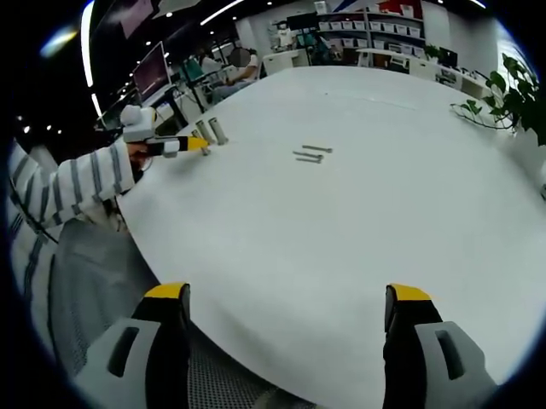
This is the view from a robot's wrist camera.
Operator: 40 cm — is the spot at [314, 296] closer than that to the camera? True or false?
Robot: True
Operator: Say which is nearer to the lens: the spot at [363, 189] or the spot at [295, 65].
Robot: The spot at [363, 189]
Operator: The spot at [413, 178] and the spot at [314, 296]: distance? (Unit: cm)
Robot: 20.3 cm
